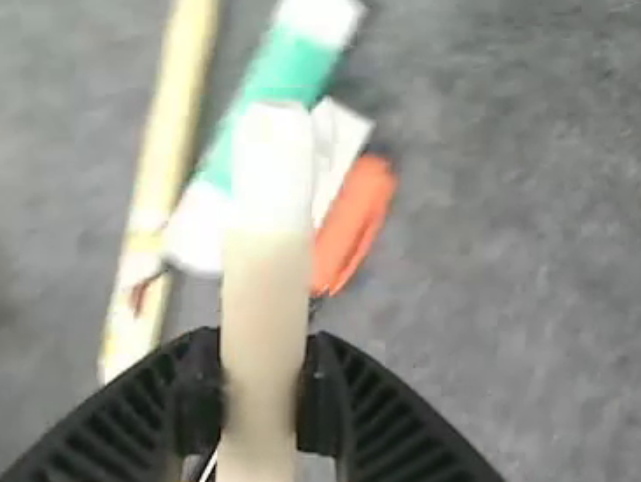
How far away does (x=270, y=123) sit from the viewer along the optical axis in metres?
0.11

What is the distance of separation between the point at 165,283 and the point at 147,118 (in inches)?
1.84

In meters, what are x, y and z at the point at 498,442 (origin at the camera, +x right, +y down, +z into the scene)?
(0.053, 0.060, 0.237)

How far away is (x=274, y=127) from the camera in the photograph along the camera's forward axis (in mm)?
114

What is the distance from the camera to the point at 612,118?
0.22m

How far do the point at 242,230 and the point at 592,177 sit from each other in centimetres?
13.8

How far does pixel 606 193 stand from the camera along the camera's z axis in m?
0.22

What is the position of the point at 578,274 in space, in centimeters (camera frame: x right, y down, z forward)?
(7.4, 1.0, 22.8)

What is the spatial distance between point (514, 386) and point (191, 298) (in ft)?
0.32

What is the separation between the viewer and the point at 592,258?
0.744ft

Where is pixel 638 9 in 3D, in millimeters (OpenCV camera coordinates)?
(86, -62, 213)

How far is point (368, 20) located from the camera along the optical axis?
0.21 metres

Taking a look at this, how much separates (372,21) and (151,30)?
60 millimetres

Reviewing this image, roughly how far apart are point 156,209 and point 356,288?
2.39 inches

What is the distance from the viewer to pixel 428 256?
22.6cm

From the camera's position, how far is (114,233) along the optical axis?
0.731 ft

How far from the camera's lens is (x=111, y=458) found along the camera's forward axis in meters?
0.10

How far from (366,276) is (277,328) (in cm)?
10.8
